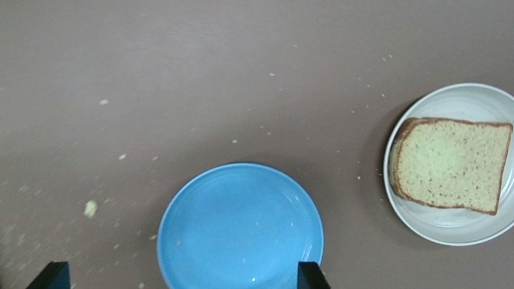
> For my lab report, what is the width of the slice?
about 141 millimeters
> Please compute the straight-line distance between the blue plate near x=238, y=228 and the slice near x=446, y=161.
about 263 millimeters
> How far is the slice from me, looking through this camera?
about 461 millimeters
